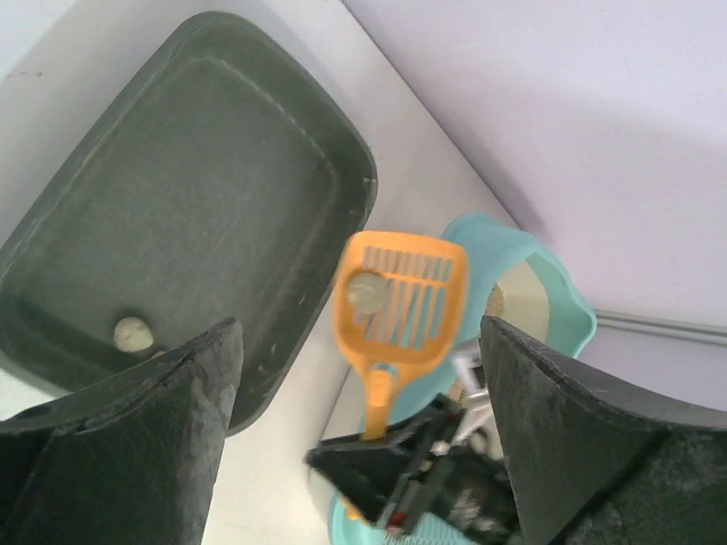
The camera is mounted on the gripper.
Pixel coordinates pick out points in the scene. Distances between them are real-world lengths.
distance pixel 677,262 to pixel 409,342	586 millimetres.
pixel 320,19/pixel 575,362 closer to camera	Pixel 575,362.
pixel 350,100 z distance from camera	554 millimetres.
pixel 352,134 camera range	481 millimetres.
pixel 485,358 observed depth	145 millimetres.
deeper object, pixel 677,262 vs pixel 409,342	Pixel 677,262.
